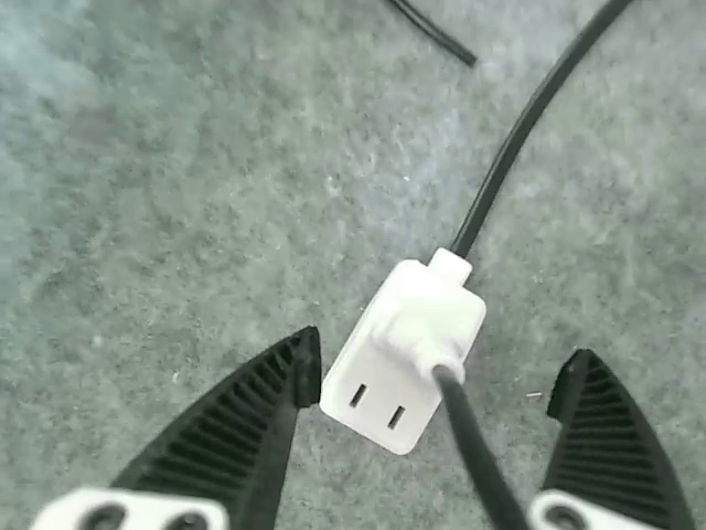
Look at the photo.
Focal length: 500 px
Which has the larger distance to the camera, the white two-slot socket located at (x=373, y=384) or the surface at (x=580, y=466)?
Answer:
the white two-slot socket located at (x=373, y=384)
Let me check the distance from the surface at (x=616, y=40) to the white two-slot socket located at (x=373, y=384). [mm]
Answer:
approx. 127 millimeters
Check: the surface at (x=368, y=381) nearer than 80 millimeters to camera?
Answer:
no
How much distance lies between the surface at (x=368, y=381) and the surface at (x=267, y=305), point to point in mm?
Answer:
approx. 42 millimeters
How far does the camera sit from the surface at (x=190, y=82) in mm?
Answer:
approx. 153 millimeters
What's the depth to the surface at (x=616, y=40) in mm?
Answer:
approx. 153 millimeters
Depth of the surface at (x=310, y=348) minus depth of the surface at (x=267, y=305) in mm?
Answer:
approx. -37 millimeters
